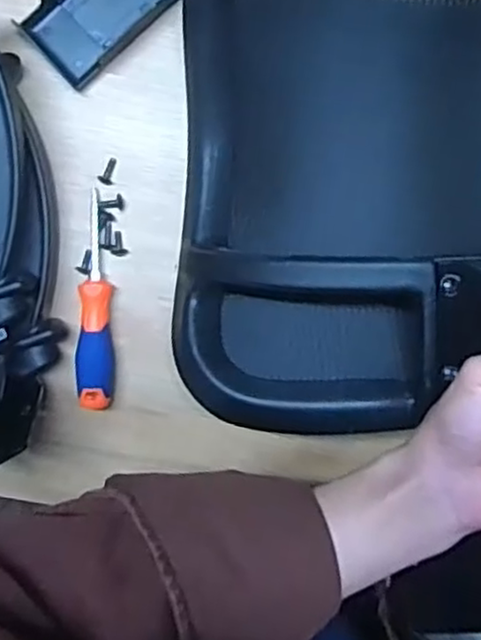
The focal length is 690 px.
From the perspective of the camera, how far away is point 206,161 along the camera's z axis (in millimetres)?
570

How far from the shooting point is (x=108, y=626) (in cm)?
35.8

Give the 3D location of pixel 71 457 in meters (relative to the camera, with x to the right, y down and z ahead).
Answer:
(-0.151, 0.118, 0.632)

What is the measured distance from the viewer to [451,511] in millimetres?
383

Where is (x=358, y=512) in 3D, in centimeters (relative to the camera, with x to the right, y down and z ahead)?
(6.2, 9.9, 38.9)

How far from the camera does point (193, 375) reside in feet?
1.782

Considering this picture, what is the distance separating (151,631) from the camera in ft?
1.181

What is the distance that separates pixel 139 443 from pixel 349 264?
10.31 inches

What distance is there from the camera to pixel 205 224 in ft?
1.866

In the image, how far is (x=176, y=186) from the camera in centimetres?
59.6

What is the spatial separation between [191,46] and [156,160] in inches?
4.24

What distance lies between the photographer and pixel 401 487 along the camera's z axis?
0.384m

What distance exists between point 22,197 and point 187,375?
7.79 inches

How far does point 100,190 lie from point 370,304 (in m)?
0.247

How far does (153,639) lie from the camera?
0.357m

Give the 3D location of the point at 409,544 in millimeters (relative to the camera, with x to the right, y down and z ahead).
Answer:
(87, 114, 387)
